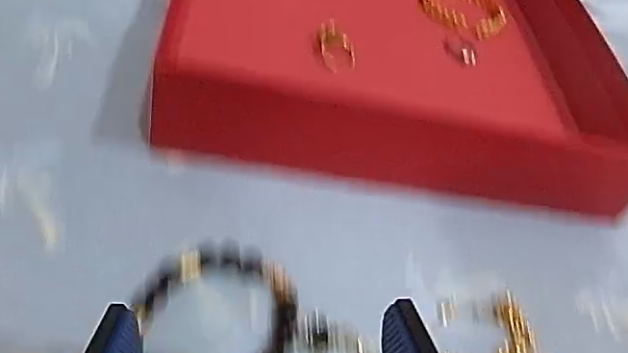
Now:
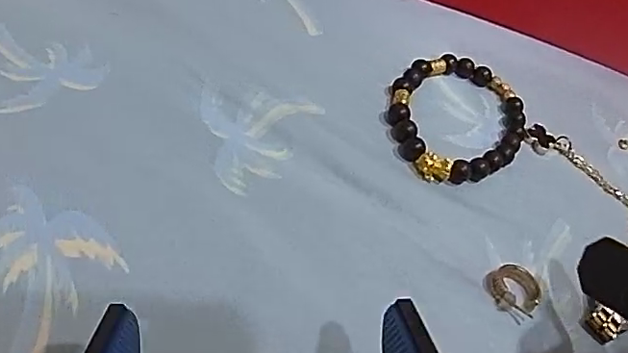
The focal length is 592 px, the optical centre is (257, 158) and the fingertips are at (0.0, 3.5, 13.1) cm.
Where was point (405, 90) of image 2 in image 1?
[142, 305]
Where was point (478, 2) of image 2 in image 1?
[266, 148]
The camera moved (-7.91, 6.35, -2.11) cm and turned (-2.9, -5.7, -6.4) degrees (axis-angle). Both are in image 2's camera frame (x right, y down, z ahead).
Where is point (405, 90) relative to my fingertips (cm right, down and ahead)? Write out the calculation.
Match in image 1: (142, 305)
Lens distortion: small
Corrected for the turn = (142, 305) rotated by (2.9, 5.7, 6.4) degrees = (189, 262)
Shift in x = 189 - 405 = -216 px
Pixels from centre = 189 - 257 = -68 px
Depth = (focal length * move right - pixels from centre * move ahead) / shift = (592 * (-7.91) - (-68) * (-2.11)) / (-216) = (-4682.72 - 143.48) / (-216) = -4826.2 / (-216) = 22.3 cm
Right of the camera = (x - centre x) * depth / focal length = (405 - 257) * 22.3 / 592 = 5.6 cm
Down from the camera = (y - centre y) * depth / focal length = (90 - 158) * 22.3 / 592 = -2.6 cm
From the fingertips = (right, down, depth) - fingertips = (5.6, -2.6, 22.3) - (0.0, 3.5, 13.1) = (5.6, -6.1, 9.2) cm
Is that point where the fingertips would close? no
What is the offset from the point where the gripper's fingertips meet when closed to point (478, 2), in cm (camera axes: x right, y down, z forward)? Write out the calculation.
Match in image 1: (266, 148)
Lens distortion: too large to triangulate
Depth by eye: about 26.3 cm
Right of the camera: about 10.6 cm
Down from the camera: about -7.5 cm
From the fingertips = (right, down, depth) - fingertips = (10.6, -7.5, 26.3) - (0.0, 3.5, 13.1) = (10.6, -11.0, 13.2) cm
Is that point where the fingertips would close? no
